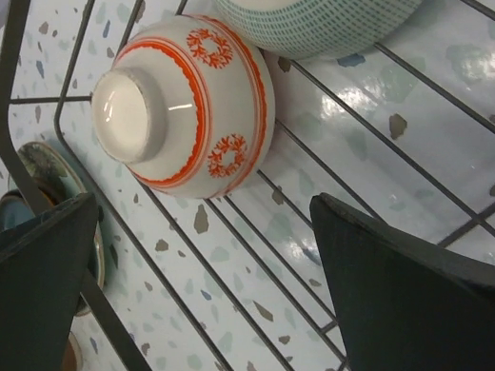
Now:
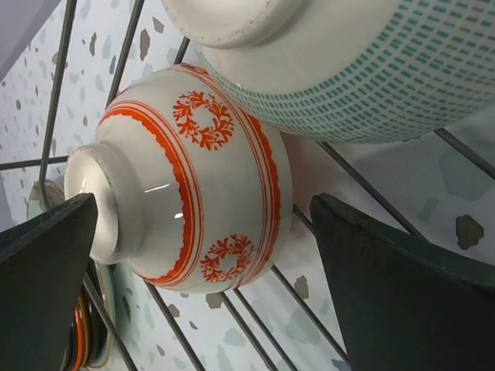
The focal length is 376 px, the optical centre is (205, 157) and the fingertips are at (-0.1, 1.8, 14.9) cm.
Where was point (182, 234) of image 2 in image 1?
[195, 133]
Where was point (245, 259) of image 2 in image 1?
[240, 156]
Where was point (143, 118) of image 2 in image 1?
[162, 47]
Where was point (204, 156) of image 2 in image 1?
[212, 73]
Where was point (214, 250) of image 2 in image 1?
[219, 146]
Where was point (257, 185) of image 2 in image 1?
[250, 97]
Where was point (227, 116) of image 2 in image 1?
[227, 46]
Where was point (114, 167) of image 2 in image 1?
[144, 80]
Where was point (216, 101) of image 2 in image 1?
[218, 35]
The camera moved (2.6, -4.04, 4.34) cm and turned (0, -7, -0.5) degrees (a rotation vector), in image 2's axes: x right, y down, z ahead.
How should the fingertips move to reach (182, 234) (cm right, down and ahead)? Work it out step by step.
Match in image 1: (195, 133)
Lens distortion: small
With the camera's turn undone = (195, 133) rotated by (0, 7, 0.5) degrees = (241, 133)
Shift in y = 133 - 234 = -101 px
Pixels from centre = 133 - 157 = -24 px
Depth = (focal length * move down - pixels from centre * move ahead) / shift = (376 * (-4.04) - (-24) * 4.34) / (-101) = (-1519.04 - (-104.16)) / (-101) = -1414.88 / (-101) = 14.0 cm
Right of the camera = (x - centre x) * depth / focal length = (182 - 205) * 14.0 / 376 = -0.9 cm
Down from the camera = (y - centre y) * depth / focal length = (234 - 157) * 14.0 / 376 = 2.9 cm
Offset = (right, down, depth) - fingertips = (-0.9, 2.9, 14.0) - (-0.1, 1.8, 14.9) = (-0.8, 1.1, -0.9) cm
If I closed now, would that point be between the fingertips? yes
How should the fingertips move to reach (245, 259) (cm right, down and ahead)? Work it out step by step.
Match in image 1: (240, 156)
Lens distortion: small
With the camera's turn undone = (240, 156) rotated by (0, 7, 0.5) degrees = (287, 156)
Shift in y = 156 - 259 = -103 px
Pixels from centre = 156 - 157 = -1 px
Depth = (focal length * move down - pixels from centre * move ahead) / shift = (376 * (-4.04) - (-1) * 4.34) / (-103) = (-1519.04 - (-4.34)) / (-103) = -1514.7 / (-103) = 14.7 cm
Right of the camera = (x - centre x) * depth / focal length = (245 - 205) * 14.7 / 376 = 1.6 cm
Down from the camera = (y - centre y) * depth / focal length = (259 - 157) * 14.7 / 376 = 4.0 cm
Offset = (right, down, depth) - fingertips = (1.6, 4.0, 14.7) - (-0.1, 1.8, 14.9) = (1.7, 2.2, -0.2) cm
If I closed now, would that point be between the fingertips? maybe
